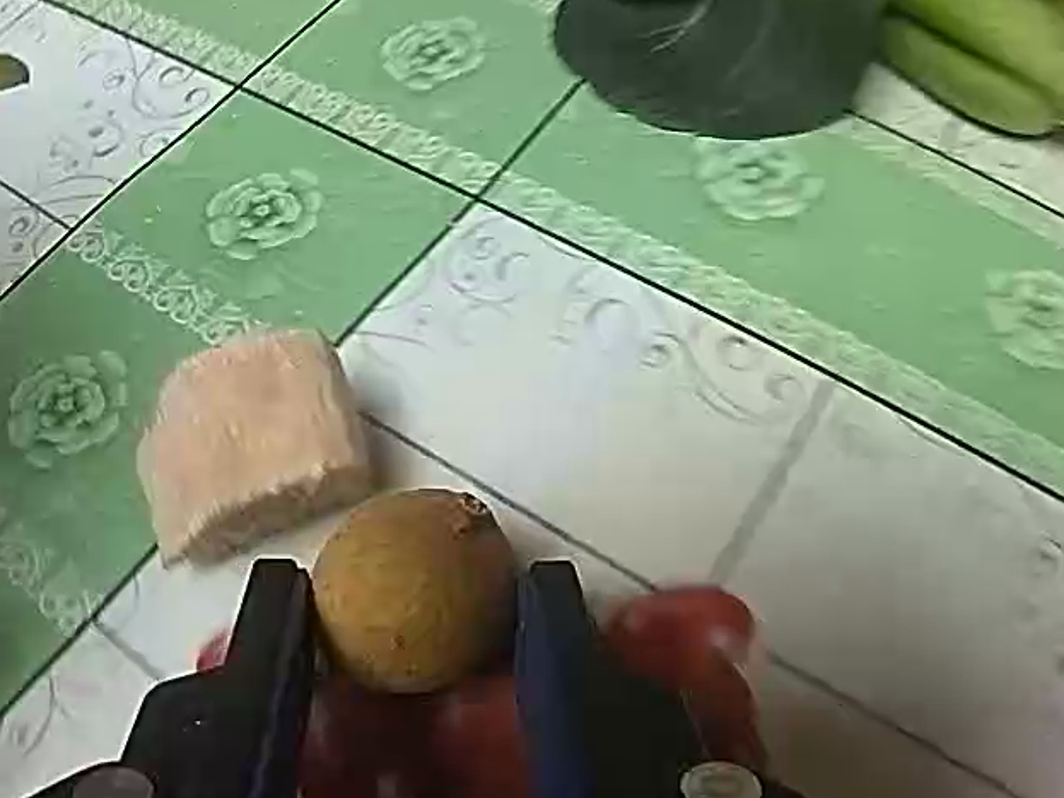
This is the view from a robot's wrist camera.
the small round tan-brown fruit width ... 23 mm.
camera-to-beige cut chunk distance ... 127 mm.
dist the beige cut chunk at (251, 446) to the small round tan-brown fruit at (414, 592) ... 30 mm.
